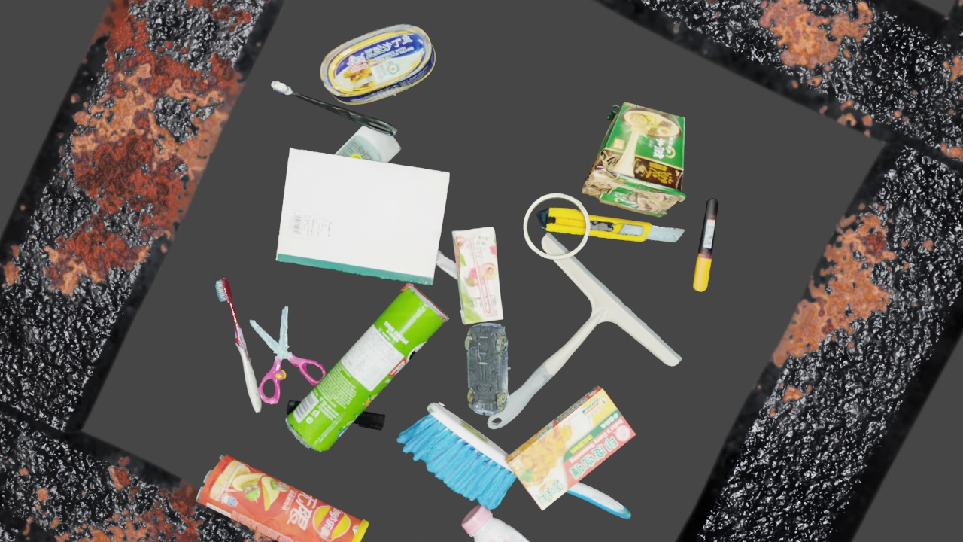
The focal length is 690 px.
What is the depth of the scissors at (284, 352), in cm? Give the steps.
Edge pixels: (283, 307), (319, 382)
Actual span across the view ≈ 11.2 cm
Span in the image = √((319 - 283)² + (382 - 307)²) = 83 px
Distance from the camera = focal length × actual span / span in the image = 690 × 11.2 / 83 = 93.1 cm
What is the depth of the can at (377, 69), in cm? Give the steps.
Edge pixels: (323, 86), (431, 44)
Actual span across the view ≈ 14.9 cm
Span in the image = √((431 - 323)² + (86 - 44)²) = 116 px
Distance from the camera = focal length × actual span / span in the image = 690 × 14.9 / 116 = 88.6 cm
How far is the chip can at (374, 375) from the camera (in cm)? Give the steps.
Edge pixels: (428, 300), (299, 441)
Actual span across the view ≈ 24.6 cm
Span in the image = √((428 - 299)² + (441 - 300)²) = 191 px
Distance from the camera = focal length × actual span / span in the image = 690 × 24.6 / 191 = 88.9 cm
